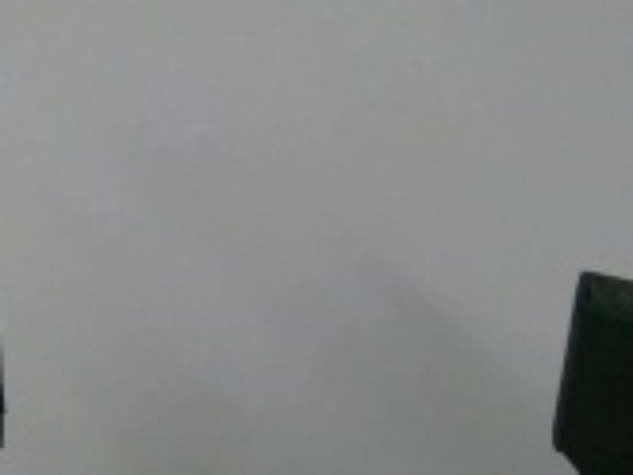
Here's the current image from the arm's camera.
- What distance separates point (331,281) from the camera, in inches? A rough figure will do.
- 8 in.
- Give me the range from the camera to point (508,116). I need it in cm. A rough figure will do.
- 24 cm.
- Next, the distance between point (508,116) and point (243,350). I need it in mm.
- 104 mm.
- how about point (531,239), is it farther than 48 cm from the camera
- No.
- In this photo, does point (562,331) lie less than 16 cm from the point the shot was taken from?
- No.
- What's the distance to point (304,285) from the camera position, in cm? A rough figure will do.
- 21 cm.
